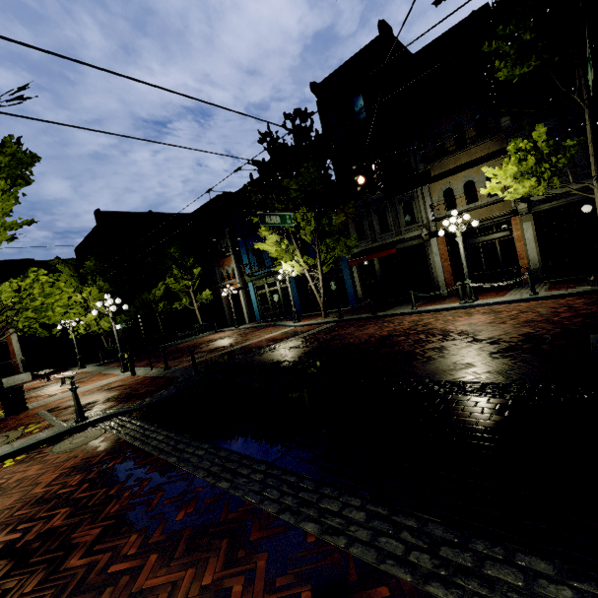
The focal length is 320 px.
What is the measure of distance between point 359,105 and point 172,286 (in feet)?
62.0

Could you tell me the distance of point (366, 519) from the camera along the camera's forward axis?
2.74 m

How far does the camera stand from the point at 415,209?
1746cm

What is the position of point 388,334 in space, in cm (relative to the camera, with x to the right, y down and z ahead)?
(301, 119, 1051)

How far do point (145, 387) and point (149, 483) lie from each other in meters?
6.94

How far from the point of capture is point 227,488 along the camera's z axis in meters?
3.71

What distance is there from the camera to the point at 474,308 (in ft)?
38.3

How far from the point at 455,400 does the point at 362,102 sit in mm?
19022

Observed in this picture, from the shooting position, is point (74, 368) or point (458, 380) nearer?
point (458, 380)

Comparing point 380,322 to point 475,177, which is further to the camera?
point 475,177

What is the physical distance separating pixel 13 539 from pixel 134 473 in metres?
1.35

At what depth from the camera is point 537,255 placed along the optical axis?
45.7 ft

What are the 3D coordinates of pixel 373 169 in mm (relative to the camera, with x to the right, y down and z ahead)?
(2104, -3602, 8854)

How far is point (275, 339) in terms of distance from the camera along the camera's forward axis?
15.3m

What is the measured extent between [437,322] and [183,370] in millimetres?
9386

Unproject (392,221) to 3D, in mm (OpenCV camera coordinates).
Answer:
(5436, -4490, 18270)

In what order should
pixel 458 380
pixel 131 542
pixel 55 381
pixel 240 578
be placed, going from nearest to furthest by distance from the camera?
pixel 240 578 < pixel 131 542 < pixel 458 380 < pixel 55 381

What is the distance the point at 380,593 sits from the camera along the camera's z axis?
2087 millimetres

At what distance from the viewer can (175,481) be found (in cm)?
414

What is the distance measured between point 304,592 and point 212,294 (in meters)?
31.8

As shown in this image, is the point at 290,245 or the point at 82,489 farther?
the point at 290,245

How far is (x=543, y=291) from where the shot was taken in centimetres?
1130

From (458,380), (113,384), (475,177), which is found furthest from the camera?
(475,177)
